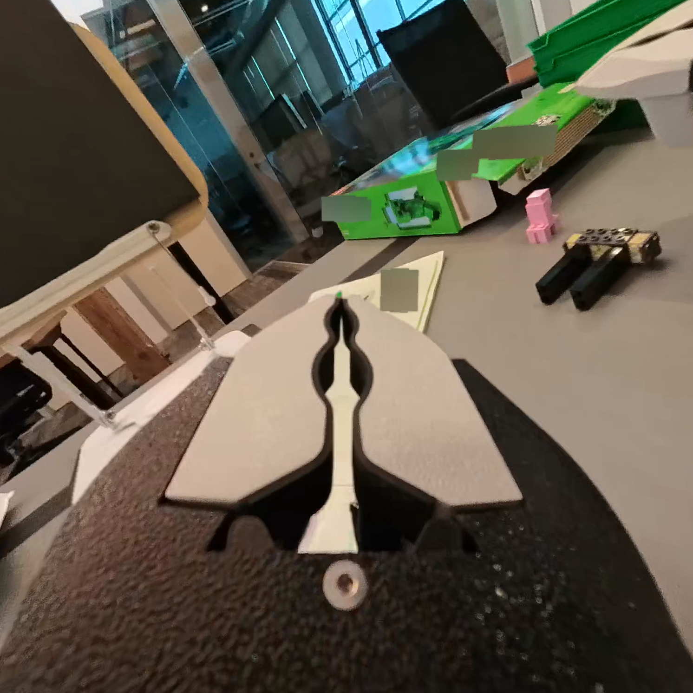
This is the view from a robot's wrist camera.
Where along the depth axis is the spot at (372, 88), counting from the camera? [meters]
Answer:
~3.520 m
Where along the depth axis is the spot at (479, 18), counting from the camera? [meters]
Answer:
~3.375 m
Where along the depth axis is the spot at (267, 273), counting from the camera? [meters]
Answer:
~3.682 m
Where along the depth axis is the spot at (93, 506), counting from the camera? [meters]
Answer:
~0.064 m
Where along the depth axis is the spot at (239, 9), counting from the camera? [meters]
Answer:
~4.505 m
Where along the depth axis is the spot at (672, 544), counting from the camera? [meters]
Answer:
~0.132 m
